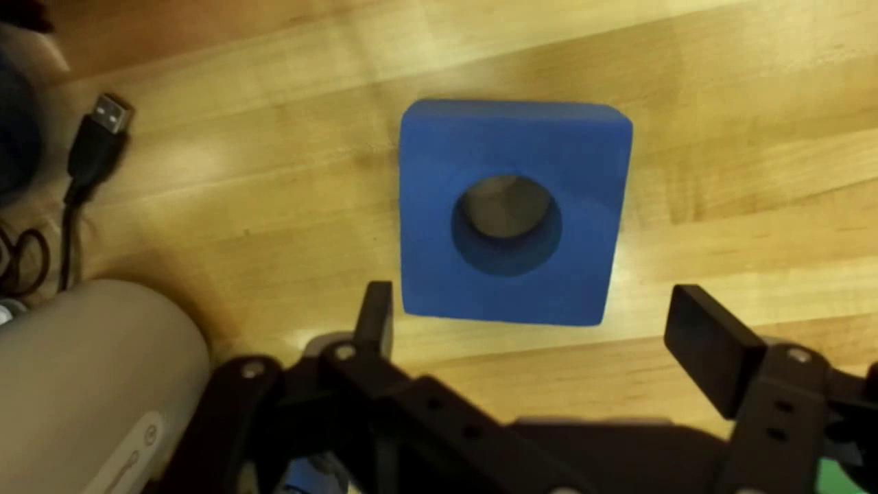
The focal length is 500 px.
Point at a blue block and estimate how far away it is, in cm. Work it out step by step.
Position in the image: (508, 296)
Edge pixels: (400, 206), (620, 217)
Apparent size = sqrt((620 - 400)**2 + (217 - 206)**2) = 220 px
Physical size ~ 7.6 cm
Depth = focal length * physical size / apparent size = 500 * 7.6 / 220 = 17.3 cm
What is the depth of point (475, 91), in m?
0.194
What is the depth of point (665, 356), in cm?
23.0
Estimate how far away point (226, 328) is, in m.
0.251
